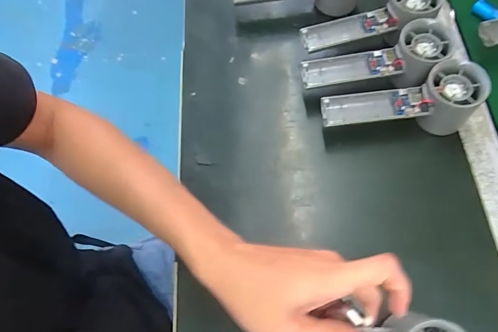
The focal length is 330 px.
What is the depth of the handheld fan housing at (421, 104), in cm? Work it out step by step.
Opposite edges: (323, 126), (489, 76)
Real size ≈ 18.0 cm
Size in pixels = √((489 − 323)² + (126 − 76)²) = 173 px
Distance = focal length × real size ÷ size in pixels = 330 × 18.0 ÷ 173 = 34.3 cm
